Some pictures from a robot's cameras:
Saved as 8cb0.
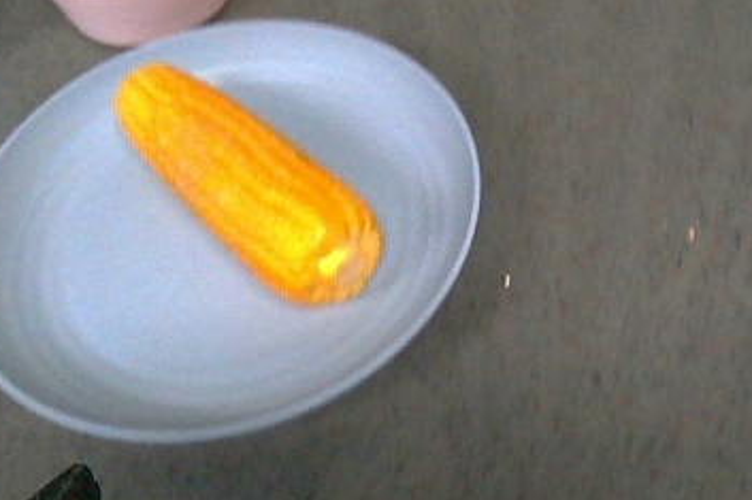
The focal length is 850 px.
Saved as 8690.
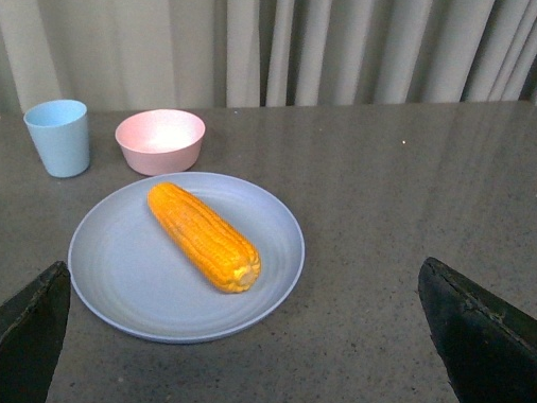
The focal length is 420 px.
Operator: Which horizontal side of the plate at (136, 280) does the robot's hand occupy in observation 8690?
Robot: right
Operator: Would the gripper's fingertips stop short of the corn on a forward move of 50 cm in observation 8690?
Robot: no
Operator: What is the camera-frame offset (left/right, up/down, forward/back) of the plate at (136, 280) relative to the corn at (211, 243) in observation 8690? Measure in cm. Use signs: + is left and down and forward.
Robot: +7.1, +3.8, +1.8
